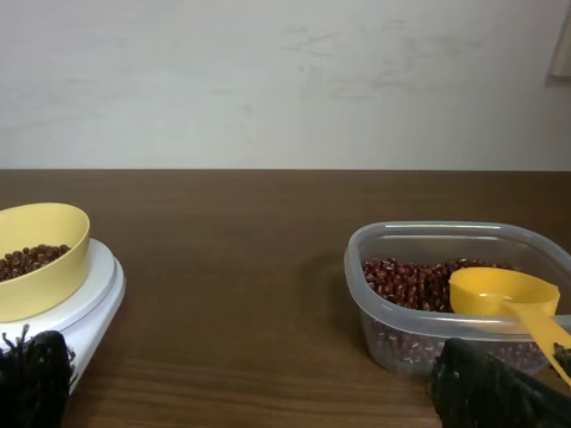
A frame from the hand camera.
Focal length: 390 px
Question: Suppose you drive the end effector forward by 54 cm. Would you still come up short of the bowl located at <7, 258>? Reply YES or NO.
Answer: NO

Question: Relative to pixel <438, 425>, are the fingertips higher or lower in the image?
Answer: higher

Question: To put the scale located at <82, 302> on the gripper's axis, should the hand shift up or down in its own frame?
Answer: down

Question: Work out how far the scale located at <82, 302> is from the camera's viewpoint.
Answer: 31.3 cm

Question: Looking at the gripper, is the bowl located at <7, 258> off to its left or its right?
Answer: left

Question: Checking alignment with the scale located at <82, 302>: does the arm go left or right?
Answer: left

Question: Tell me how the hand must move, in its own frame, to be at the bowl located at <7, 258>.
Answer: left 22.8 cm, down 11.1 cm, forward 22.7 cm

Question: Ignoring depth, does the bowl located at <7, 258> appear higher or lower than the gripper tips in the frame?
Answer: higher

